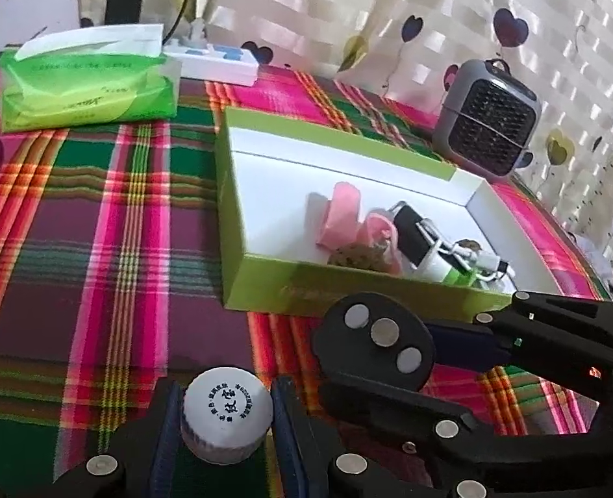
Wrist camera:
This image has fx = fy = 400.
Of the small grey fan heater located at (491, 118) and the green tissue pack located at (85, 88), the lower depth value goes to the green tissue pack.
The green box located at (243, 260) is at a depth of 156 millimeters.
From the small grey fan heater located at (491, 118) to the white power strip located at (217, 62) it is 314 millimeters.
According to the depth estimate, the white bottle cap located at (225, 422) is 102 millimeters from the camera.
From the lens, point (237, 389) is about 110 millimeters away.
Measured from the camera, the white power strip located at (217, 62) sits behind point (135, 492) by 322 millimeters.
